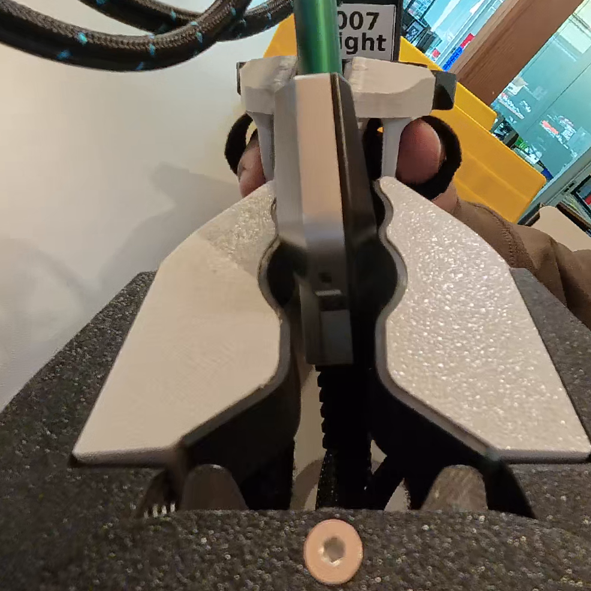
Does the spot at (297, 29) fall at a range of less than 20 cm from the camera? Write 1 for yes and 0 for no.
1
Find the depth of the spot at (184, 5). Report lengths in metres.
Approx. 0.486 m.
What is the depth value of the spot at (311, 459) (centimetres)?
Approx. 20.6 cm.
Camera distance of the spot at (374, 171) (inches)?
Approx. 7.0 in.
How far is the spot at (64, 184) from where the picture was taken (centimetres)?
Approx. 22.5 cm.
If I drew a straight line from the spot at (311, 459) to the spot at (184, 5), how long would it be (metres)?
Approx. 0.485 m.
